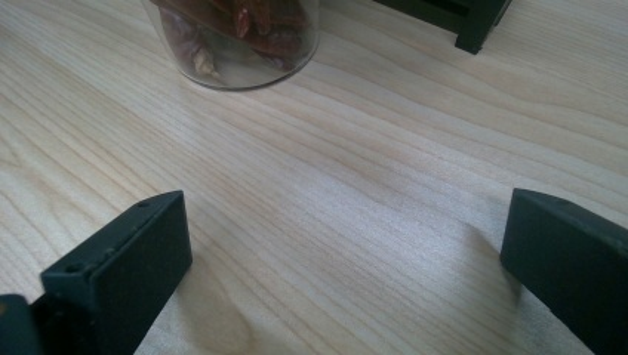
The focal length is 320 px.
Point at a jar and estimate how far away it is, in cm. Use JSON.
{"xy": [239, 42], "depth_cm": 10.9}
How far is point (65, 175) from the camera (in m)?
0.109
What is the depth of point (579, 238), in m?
0.061
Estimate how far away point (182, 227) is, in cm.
7.9
